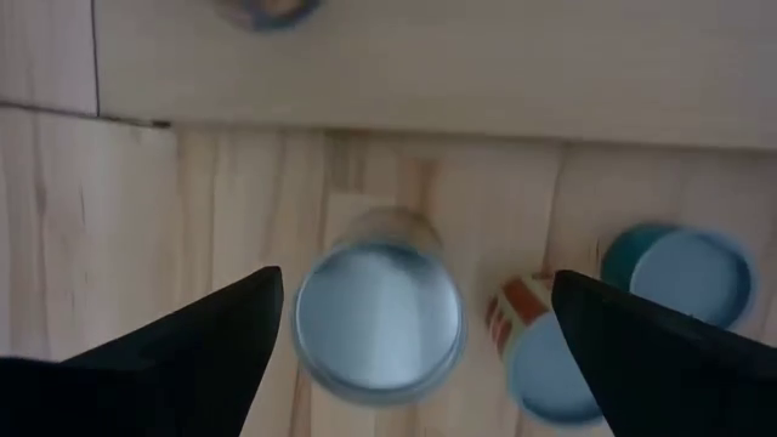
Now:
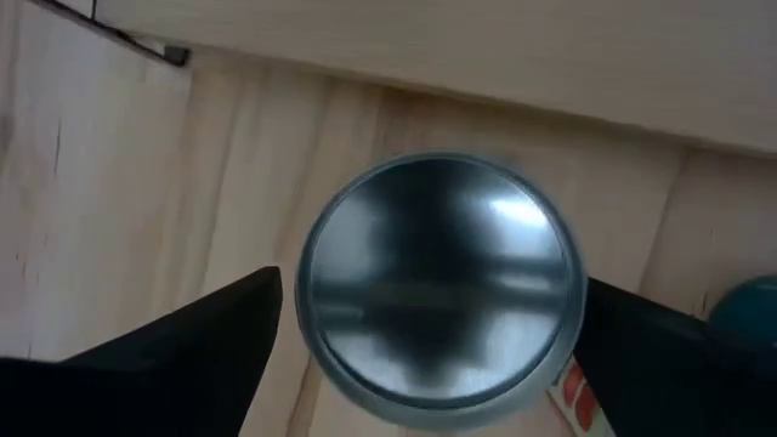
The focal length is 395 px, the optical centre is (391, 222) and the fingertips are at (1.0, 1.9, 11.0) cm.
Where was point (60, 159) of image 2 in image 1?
[86, 213]
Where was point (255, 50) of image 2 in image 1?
[221, 121]
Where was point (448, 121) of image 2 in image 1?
[379, 145]
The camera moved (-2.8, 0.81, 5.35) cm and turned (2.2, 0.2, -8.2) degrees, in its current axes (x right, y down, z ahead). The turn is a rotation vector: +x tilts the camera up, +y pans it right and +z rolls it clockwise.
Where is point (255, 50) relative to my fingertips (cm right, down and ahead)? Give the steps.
Match in image 1: (221, 121)
Lens distortion: small
Without the rotation = (221, 121) rotated by (-2.2, -0.2, 8.2) degrees = (236, 114)
Parallax in y = 114 - 50 = 64 px
Pixels from centre = 114 - 222 = -108 px
Depth = (focal length * move down - pixels from centre * move ahead) / parallax = (395 * 0.81 - (-108) * 5.35) / 64 = (319.95 - (-577.8)) / 64 = 897.75 / 64 = 14.0 cm
Right of the camera = (x - centre x) * depth / focal length = (255 - 391) * 14.0 / 395 = -4.8 cm
Down from the camera = (y - centre y) * depth / focal length = (50 - 222) * 14.0 / 395 = -6.1 cm
Offset = (right, down, depth) - fingertips = (-4.8, -6.1, 14.0) - (1.0, 1.9, 11.0) = (-5.8, -8.0, 3.0) cm
Would closing now pinch that exact spot? no
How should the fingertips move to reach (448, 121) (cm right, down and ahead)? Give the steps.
Match in image 1: (379, 145)
Lens distortion: small
Without the rotation = (379, 145) rotated by (-2.2, -0.2, 8.2) degrees = (388, 160)
Parallax in x = 388 - 448 = -60 px
Pixels from centre = 388 - 391 = -3 px
Depth = (focal length * move right - pixels from centre * move ahead) / parallax = (395 * (-2.8) - (-3) * 5.35) / (-60) = (-1106 - (-16.05)) / (-60) = -1089.95 / (-60) = 18.2 cm
Right of the camera = (x - centre x) * depth / focal length = (448 - 391) * 18.2 / 395 = 2.6 cm
Down from the camera = (y - centre y) * depth / focal length = (121 - 222) * 18.2 / 395 = -4.7 cm
Offset = (right, down, depth) - fingertips = (2.6, -4.7, 18.2) - (1.0, 1.9, 11.0) = (1.6, -6.6, 7.2) cm
Would closing now pinch that exact spot? no
